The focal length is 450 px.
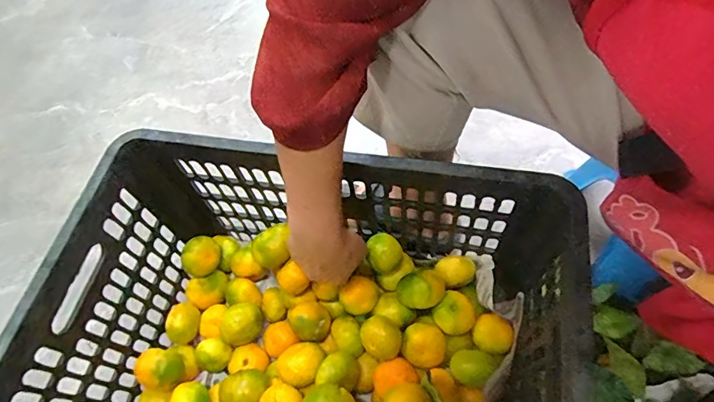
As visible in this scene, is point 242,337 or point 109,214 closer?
point 109,214

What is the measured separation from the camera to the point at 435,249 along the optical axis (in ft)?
1.981

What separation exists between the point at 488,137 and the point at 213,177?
0.468 m

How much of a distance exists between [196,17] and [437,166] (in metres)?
0.819

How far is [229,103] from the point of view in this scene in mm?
892

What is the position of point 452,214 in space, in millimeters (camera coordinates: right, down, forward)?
(108, 15, 510)

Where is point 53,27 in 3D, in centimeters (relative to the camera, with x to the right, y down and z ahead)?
(-67.7, -38.6, 100.4)

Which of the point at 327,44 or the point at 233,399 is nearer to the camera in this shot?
the point at 327,44

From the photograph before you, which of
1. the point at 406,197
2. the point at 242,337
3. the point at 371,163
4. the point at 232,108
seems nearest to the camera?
the point at 371,163

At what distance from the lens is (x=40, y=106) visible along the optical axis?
0.896m

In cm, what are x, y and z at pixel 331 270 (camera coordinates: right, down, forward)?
(-2.8, 7.5, 48.1)

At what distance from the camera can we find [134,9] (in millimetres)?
1045

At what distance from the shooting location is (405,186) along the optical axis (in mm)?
476

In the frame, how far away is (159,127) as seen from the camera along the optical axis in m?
0.869

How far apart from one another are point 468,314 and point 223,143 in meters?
0.346

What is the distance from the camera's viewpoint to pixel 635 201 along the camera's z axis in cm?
37.1

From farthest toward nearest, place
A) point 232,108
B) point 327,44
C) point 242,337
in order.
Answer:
point 232,108
point 242,337
point 327,44

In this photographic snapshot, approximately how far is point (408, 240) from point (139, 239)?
33.6 cm

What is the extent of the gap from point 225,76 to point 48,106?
0.351 metres

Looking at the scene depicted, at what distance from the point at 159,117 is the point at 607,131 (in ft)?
2.569

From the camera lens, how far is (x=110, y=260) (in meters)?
0.499

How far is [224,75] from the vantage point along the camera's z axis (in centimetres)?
92.9

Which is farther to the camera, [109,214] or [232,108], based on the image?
[232,108]
